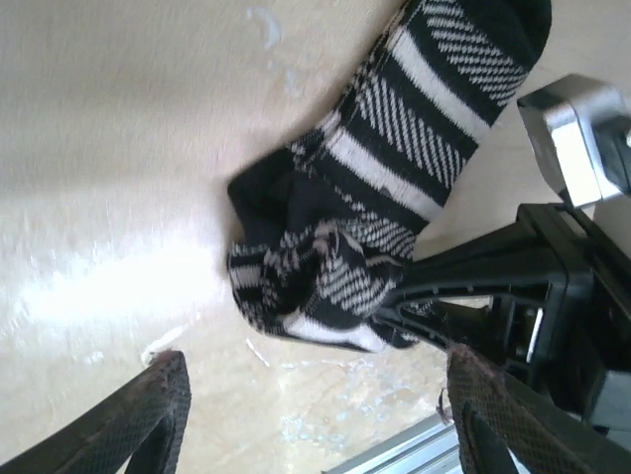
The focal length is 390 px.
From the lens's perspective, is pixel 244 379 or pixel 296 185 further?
pixel 244 379

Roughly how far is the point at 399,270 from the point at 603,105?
9.7cm

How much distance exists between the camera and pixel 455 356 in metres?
0.090

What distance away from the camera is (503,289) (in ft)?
0.515

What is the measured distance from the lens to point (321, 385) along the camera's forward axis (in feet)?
0.733

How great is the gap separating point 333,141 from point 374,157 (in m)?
0.022

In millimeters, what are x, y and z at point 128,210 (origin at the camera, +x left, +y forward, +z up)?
(69, 141, 10)

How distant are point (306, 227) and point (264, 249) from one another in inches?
0.82

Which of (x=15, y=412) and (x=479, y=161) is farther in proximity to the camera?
(x=479, y=161)

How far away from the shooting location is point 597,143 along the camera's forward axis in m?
0.131

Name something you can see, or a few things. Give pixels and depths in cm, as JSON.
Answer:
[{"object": "striped sock", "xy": [325, 266], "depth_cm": 14.4}, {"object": "worktop", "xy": [117, 147], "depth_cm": 13.2}]

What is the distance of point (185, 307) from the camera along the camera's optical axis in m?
0.166

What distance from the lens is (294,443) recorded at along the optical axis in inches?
9.09

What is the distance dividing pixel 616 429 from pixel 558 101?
11.8cm

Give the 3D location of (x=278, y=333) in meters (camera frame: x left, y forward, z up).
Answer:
(0.014, 0.148, -0.037)

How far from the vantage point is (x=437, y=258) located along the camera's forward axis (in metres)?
0.184

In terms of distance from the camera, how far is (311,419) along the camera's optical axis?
230 millimetres

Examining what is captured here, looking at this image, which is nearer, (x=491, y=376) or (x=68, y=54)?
(x=491, y=376)
